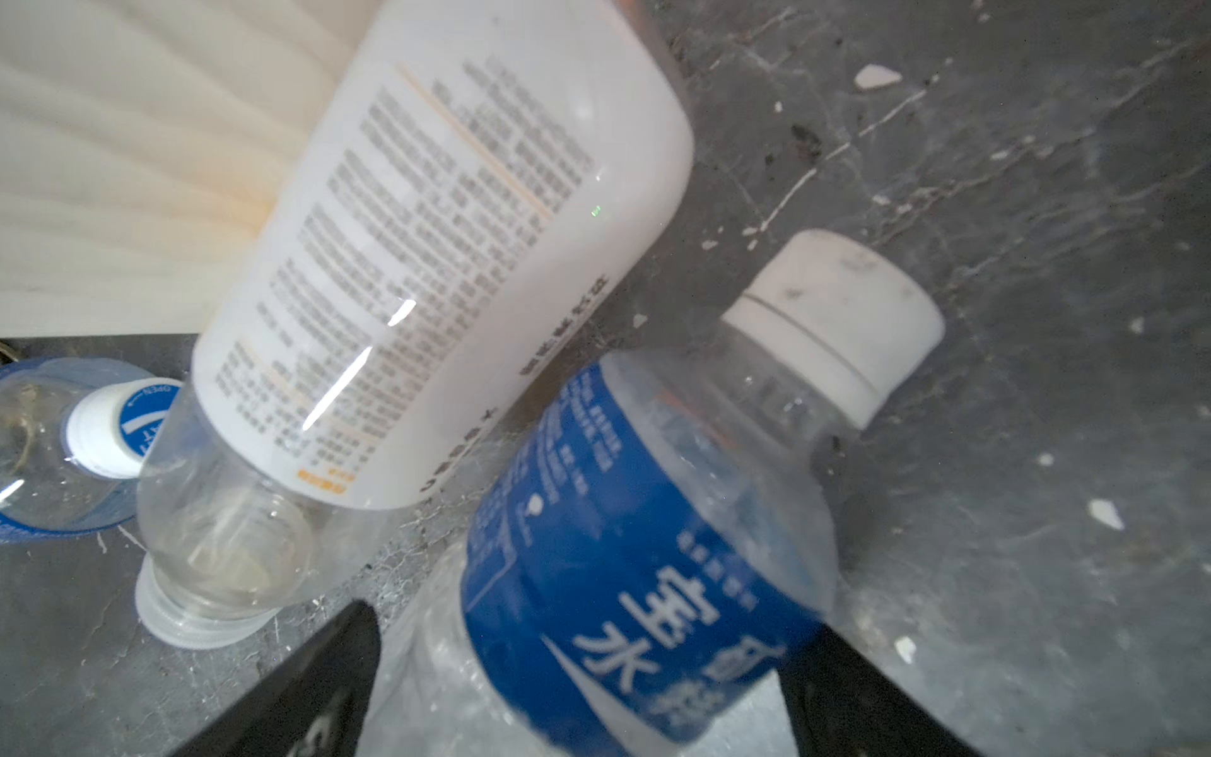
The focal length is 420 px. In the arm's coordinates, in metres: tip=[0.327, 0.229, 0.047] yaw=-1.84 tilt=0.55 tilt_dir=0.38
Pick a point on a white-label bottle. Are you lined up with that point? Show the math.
White-label bottle: at (426, 262)
Going straight down, the gripper lands at: (573, 621)
Offset right in the picture ≈ -0.015 m
Offset up in the picture ≈ 0.070 m
Picture right, in the arm's axes = (cos(yaw), sin(yaw)) = (cos(-1.84), sin(-1.84)) = (-0.266, -0.964)
Picture up, in the arm's axes = (-sin(yaw), cos(yaw)) = (0.964, -0.266)
Move = offset right * picture right + offset up * picture up = -0.015 * (-0.266, -0.964) + 0.070 * (0.964, -0.266) = (0.071, -0.004) m
Target = tip + move = (0.327, 0.229) + (0.071, -0.004) = (0.398, 0.225) m
Length of the move = sqrt(0.071^2 + (-0.004)^2) = 0.071 m
Lined up (within 0.02 m)? 0.071 >= 0.02, so no
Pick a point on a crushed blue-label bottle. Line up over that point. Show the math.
Crushed blue-label bottle: at (629, 557)
Going straight down, the gripper lands at: (573, 621)
Offset right in the picture ≈ 0.019 m
Offset up in the picture ≈ 0.027 m
Picture right, in the arm's axes = (cos(yaw), sin(yaw)) = (cos(-1.84), sin(-1.84)) = (-0.266, -0.964)
Picture up, in the arm's axes = (-sin(yaw), cos(yaw)) = (0.964, -0.266)
Move = offset right * picture right + offset up * picture up = 0.019 * (-0.266, -0.964) + 0.027 * (0.964, -0.266) = (0.021, -0.025) m
Target = tip + move = (0.327, 0.229) + (0.021, -0.025) = (0.348, 0.204) m
Length of the move = sqrt(0.021^2 + (-0.025)^2) = 0.033 m
Lined up to begin with (within 0.02 m)? 0.033 >= 0.02, so no
